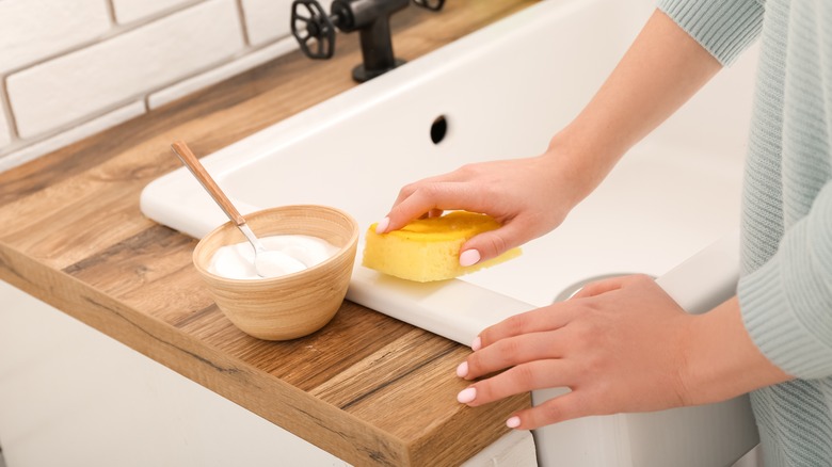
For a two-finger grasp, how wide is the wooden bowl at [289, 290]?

0.1 m

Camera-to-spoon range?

1.2 m

